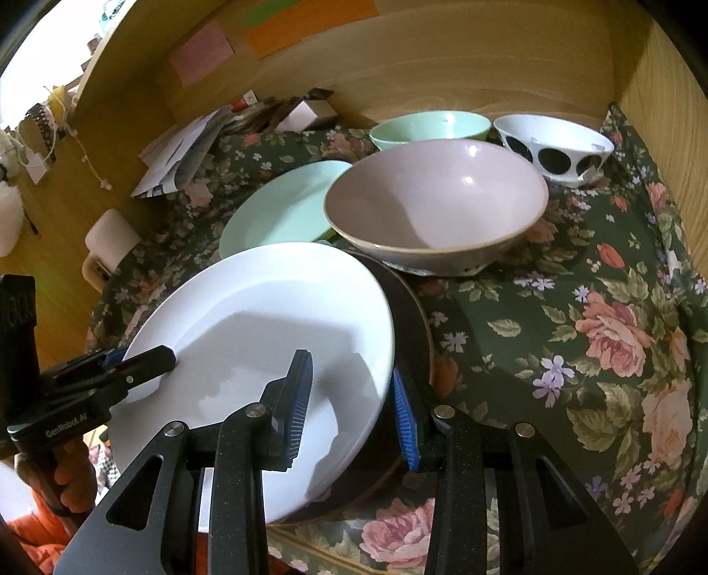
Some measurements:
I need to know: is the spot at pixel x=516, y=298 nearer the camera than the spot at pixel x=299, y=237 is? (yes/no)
Yes.
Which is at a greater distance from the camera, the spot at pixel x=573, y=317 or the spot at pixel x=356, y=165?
The spot at pixel x=356, y=165.
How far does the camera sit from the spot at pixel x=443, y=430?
Approx. 6.8 centimetres.
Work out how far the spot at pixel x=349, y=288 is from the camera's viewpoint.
Approx. 14.1 centimetres.
